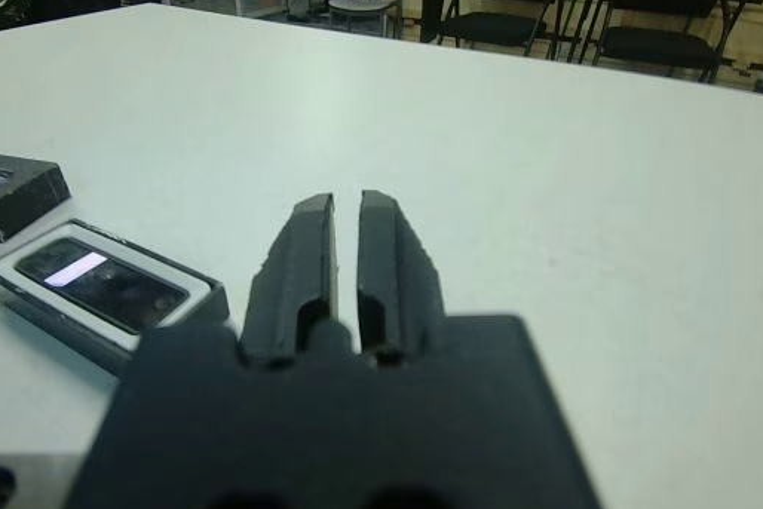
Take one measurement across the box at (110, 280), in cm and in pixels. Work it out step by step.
True span ≈ 5.5 cm
Edge pixels: (77, 352), (129, 242)
Apparent span = √((129 - 77)² + (352 - 242)²) = 122 px
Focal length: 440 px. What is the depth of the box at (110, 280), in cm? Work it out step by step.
Distance from the camera = focal length × true span / apparent span = 440 × 5.5 / 122 = 19.8 cm
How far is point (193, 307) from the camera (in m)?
0.184
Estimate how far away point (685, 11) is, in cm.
203.8
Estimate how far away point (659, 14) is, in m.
2.148
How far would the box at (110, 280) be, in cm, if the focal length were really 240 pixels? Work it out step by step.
Distance from the camera = focal length × true span / apparent span = 240 × 5.5 / 122 = 10.8 cm
